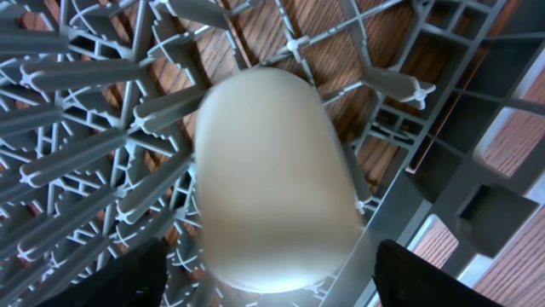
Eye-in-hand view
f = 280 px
### depth from camera for the spot at x=209, y=22
(in cm)
16.2

### More than 10 cm between the camera and the spot at x=463, y=33?
Yes

### depth of the spot at x=417, y=286
(in cm)
6.9

### What is the distance between the camera and the spot at x=514, y=274? (in cm)
23.8

### Judging from the image, how far is the spot at x=463, y=33 from the spot at x=153, y=194? (in cm)
21.6

### Depth to the spot at x=153, y=194, please. (in cm)
16.1

### Please tell me the depth of the spot at x=99, y=103 as seen from the camera. (in cm)
20.8

